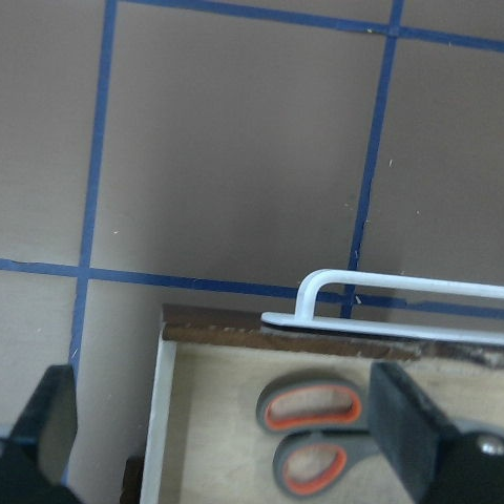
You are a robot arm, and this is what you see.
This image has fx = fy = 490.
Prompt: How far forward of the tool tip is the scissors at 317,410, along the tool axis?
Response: Roughly 15.5 cm ahead of the tips.

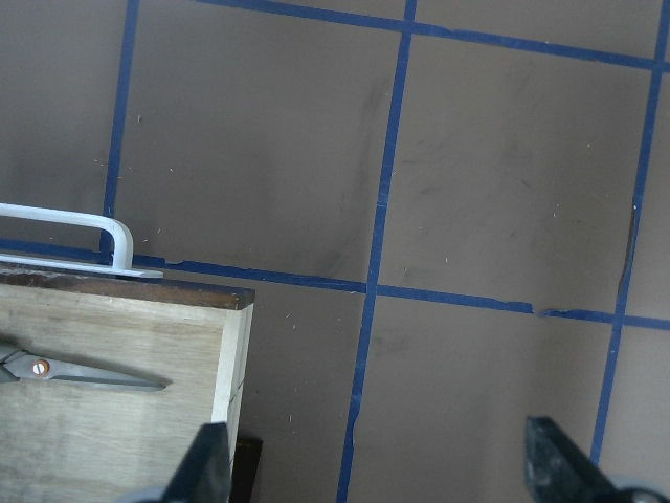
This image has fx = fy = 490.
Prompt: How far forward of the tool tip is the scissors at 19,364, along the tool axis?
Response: Roughly 15.1 cm ahead of the tips.

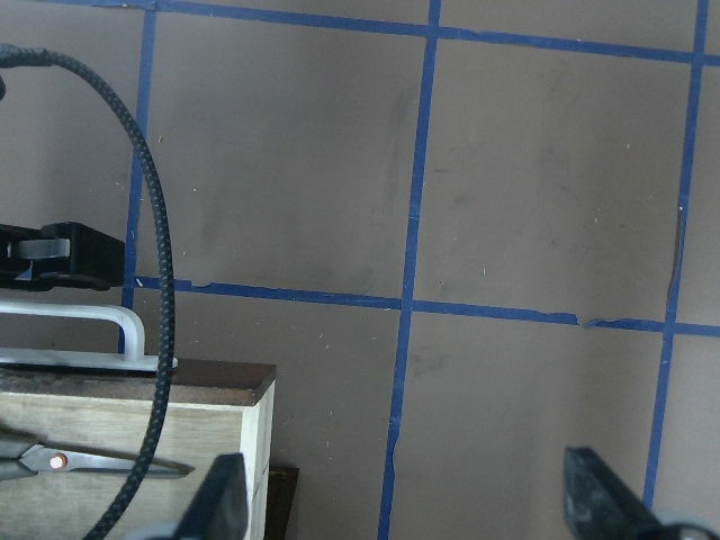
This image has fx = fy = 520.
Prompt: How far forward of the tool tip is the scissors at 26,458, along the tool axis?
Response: Roughly 16.5 cm ahead of the tips.

